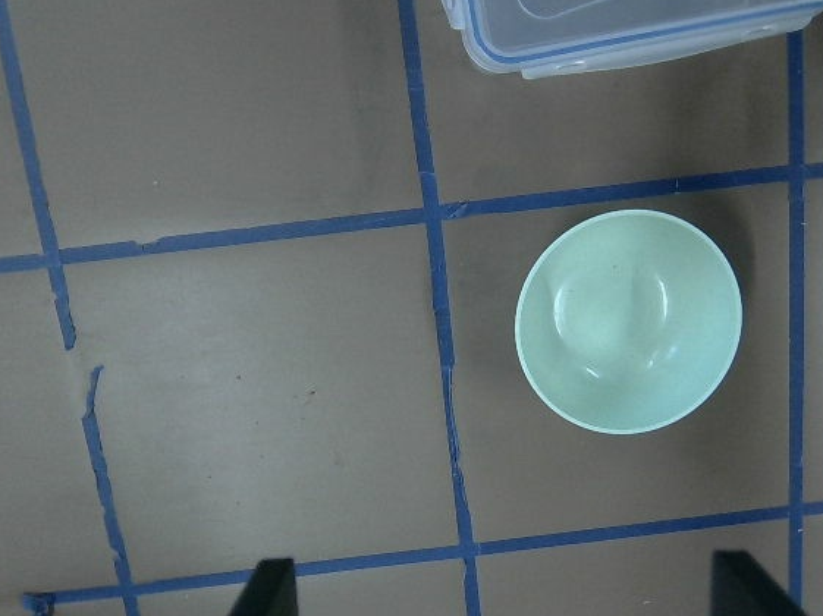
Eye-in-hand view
<question>The gripper needs to line up with the green bowl @ x=630, y=316; what side-to-side move does that take? Use a full sentence.</question>
<answer>With respect to the gripper tips, the lateral displacement of the green bowl @ x=630, y=316 is 10.7 cm right.</answer>
<question>How much more must the gripper move forward for its fingers to be level with the green bowl @ x=630, y=316? Use a full sentence.</question>
<answer>The axial distance from the jaws to the green bowl @ x=630, y=316 is 29.8 cm.</answer>
